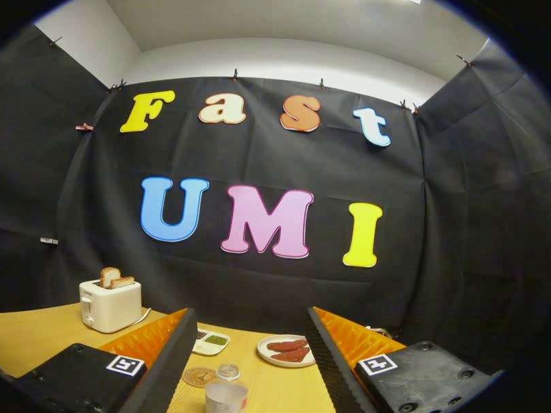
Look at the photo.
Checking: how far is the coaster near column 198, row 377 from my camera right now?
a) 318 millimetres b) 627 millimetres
a

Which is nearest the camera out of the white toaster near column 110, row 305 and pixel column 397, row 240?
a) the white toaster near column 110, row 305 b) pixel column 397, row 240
a

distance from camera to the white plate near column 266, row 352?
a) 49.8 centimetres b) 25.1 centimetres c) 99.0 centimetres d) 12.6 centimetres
a

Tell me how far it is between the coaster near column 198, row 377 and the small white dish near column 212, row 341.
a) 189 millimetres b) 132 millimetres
a

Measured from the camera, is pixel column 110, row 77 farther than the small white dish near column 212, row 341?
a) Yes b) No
a

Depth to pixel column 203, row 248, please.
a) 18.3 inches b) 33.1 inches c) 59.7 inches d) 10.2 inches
b

